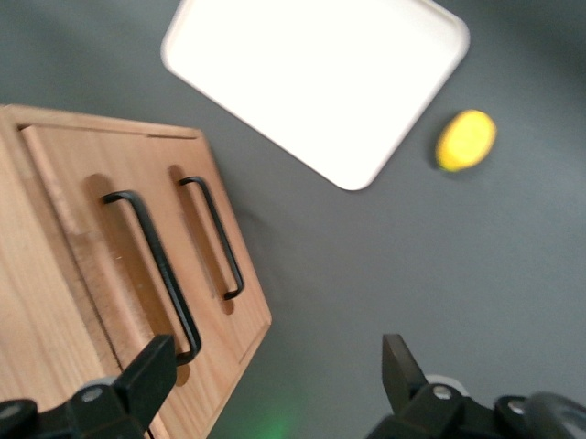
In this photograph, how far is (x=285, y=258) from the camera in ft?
1.908

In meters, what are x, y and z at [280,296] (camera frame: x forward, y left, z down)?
(0.597, 0.028, 0.130)

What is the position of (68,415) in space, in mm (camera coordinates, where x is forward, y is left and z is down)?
(92, 60, 51)

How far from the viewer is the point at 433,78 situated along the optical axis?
48.1 cm

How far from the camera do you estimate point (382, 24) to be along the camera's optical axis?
0.481 m

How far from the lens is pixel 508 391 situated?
1.798 ft

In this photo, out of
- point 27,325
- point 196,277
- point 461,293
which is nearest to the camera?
point 27,325

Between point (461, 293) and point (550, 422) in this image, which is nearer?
point (550, 422)

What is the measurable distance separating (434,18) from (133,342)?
522mm

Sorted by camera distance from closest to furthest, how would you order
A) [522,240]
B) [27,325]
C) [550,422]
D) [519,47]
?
[550,422] → [27,325] → [519,47] → [522,240]

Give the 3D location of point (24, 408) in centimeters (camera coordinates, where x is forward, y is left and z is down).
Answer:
(9.3, 7.3, 5.0)

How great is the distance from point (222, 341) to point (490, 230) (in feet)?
1.313

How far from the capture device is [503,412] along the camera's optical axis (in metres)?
0.087

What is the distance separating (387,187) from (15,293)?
44.7 centimetres

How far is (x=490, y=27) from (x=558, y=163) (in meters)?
0.202

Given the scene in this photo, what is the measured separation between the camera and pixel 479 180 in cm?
49.7

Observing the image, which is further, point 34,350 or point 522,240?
point 522,240

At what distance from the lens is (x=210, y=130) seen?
22.19 inches

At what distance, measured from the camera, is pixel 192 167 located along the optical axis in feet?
1.624

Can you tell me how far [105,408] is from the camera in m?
0.092

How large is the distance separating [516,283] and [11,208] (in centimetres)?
59.8

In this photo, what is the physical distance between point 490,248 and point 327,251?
240mm

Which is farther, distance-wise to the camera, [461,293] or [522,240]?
[461,293]
